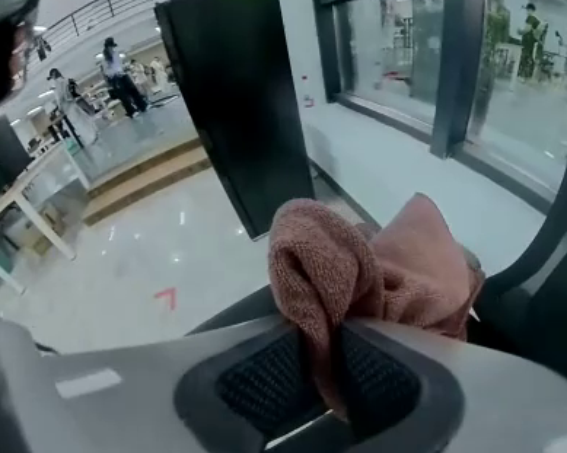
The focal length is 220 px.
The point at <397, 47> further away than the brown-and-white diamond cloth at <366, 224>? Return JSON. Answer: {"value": null}
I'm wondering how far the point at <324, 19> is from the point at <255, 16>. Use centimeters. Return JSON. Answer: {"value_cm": 76.1}
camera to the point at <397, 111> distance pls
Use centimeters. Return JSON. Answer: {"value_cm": 92.2}
